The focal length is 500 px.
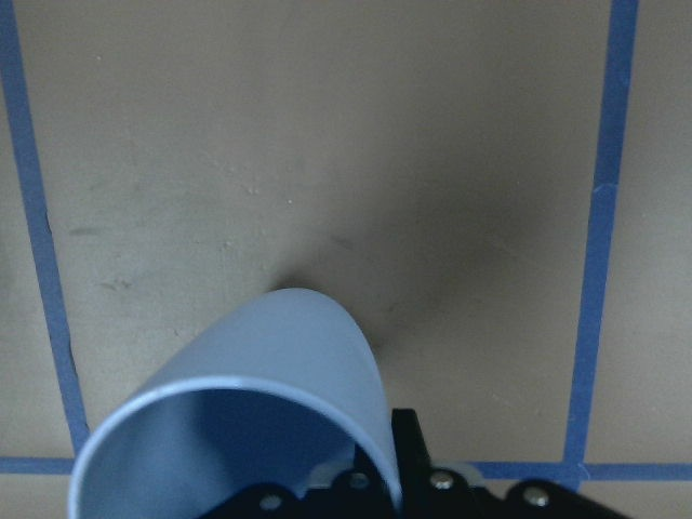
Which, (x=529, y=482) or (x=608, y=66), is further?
(x=608, y=66)

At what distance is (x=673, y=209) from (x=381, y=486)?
0.170 meters

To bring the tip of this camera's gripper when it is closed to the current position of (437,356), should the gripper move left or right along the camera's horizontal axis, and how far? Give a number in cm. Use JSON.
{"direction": "right", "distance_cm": 2.8}

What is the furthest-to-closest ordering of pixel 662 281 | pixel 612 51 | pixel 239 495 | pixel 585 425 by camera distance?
pixel 585 425 > pixel 662 281 > pixel 612 51 > pixel 239 495

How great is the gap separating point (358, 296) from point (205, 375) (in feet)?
0.353

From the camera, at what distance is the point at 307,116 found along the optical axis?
19.9 centimetres

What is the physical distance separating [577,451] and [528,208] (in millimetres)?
121

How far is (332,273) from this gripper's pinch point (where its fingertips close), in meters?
0.079

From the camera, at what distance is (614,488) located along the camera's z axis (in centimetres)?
24.1

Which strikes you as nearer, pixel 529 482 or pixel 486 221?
pixel 529 482

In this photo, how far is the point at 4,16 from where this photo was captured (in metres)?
0.193

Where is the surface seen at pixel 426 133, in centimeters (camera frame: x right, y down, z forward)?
(3.1, -5.0, 19.9)

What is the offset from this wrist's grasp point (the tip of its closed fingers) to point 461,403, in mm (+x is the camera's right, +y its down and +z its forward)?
(40, 9, 71)

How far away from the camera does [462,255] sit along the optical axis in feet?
0.697

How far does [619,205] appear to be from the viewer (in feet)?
0.670

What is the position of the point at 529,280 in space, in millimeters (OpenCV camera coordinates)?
(77, 9, 214)

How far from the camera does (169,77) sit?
0.197m

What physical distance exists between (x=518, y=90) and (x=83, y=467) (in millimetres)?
189

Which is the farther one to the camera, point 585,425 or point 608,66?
point 585,425

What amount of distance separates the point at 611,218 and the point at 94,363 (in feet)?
0.775

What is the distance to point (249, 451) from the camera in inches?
7.44

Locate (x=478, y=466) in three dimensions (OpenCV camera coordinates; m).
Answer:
(0.062, 0.099, 0.241)

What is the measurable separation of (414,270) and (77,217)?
14.6cm

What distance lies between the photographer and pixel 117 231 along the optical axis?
0.706ft

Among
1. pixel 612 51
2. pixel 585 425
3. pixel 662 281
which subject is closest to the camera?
pixel 612 51

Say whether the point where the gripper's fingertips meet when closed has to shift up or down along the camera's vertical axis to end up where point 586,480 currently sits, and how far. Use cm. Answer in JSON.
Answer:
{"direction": "down", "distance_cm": 4.8}

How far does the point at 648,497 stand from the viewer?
24.2 centimetres
